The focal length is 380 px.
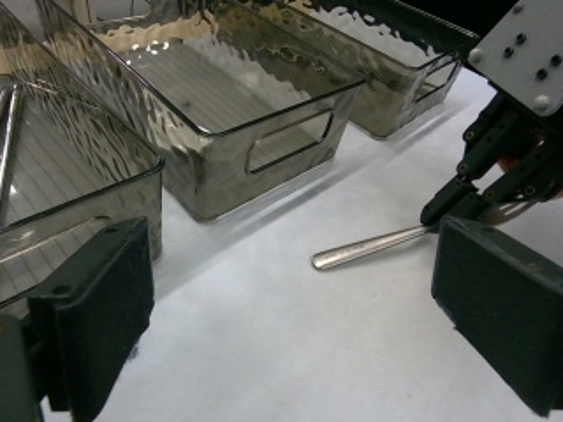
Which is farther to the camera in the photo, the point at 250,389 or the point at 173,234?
the point at 173,234

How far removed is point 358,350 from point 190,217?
14.0cm

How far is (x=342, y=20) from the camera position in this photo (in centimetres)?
50.8

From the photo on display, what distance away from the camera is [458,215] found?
0.865ft

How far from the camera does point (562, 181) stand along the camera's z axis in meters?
0.222

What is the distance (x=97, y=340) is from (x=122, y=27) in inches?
16.43

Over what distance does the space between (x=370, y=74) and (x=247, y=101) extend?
0.120 m

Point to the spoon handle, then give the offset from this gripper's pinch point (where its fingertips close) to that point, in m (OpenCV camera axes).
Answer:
(366, 248), offset (0.055, 0.019, 0.156)

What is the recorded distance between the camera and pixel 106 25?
0.383m

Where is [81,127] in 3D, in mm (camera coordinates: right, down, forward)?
(-136, -57, 253)

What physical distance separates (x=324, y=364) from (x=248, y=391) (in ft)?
0.148

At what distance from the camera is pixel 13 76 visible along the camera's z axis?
1.095 feet

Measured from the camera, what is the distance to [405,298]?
0.256 m

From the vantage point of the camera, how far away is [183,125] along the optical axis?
21.9cm

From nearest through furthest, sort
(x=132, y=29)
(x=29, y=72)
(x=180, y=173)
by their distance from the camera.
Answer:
(x=180, y=173) → (x=29, y=72) → (x=132, y=29)

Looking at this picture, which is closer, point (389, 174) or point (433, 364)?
point (433, 364)

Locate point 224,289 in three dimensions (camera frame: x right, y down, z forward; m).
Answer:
(-0.035, 0.048, 0.233)

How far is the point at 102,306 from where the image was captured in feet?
0.230
